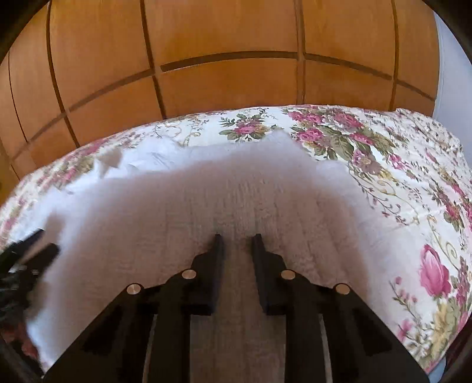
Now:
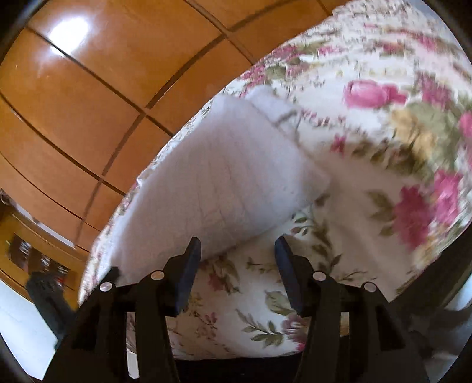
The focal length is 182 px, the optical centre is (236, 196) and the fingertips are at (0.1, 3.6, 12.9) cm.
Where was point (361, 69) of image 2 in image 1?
[432, 229]
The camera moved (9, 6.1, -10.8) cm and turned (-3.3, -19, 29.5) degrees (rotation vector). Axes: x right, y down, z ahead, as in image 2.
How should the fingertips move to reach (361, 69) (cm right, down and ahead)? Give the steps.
In image 1: (432, 229)
Lens distortion: too large to triangulate
Estimated depth ≈ 13.8 cm
Right of the camera ≈ 15.1 cm
Down from the camera ≈ -15.3 cm
Offset = (right, down, depth) − fingertips = (15.1, -15.3, 13.8) − (0.1, 3.6, 12.9) = (15.0, -18.9, 0.9) cm
Would the fingertips close on that exact spot? no
